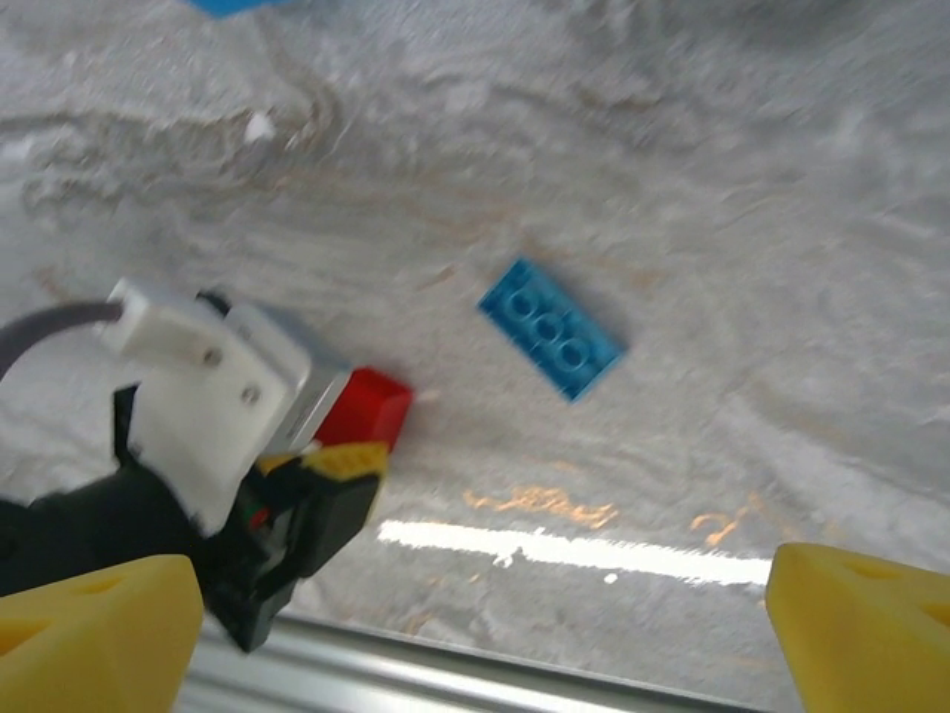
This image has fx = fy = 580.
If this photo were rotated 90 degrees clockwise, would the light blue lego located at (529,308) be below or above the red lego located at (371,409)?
Below
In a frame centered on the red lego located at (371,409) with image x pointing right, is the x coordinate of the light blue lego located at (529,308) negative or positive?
Positive
